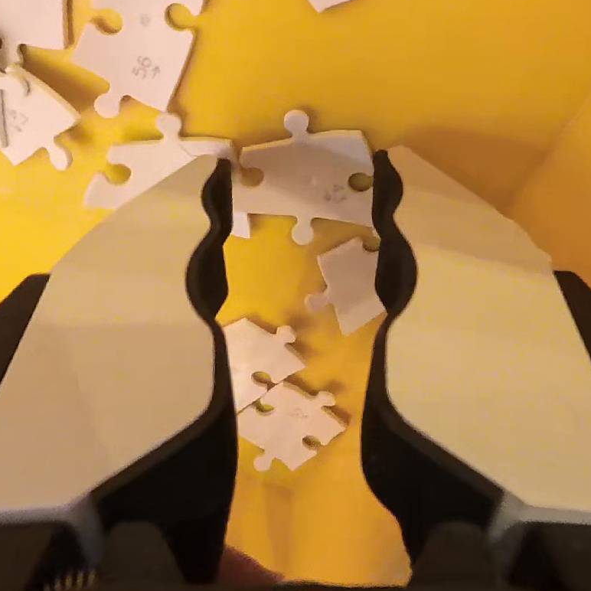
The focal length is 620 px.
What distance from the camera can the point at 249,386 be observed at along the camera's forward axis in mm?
187

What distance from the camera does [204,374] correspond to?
0.078 m

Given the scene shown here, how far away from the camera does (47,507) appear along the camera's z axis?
66 millimetres

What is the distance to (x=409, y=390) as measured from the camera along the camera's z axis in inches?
3.01

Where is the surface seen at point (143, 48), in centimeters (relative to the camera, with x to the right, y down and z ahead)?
(-3.3, -5.4, 12.6)

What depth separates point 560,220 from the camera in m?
0.127

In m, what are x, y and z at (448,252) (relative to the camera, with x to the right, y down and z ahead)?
(0.024, -0.008, 0.095)

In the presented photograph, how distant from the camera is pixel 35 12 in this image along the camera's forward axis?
122mm

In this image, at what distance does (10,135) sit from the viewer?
0.457 feet

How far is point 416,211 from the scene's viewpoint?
0.103m

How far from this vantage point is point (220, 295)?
0.357ft
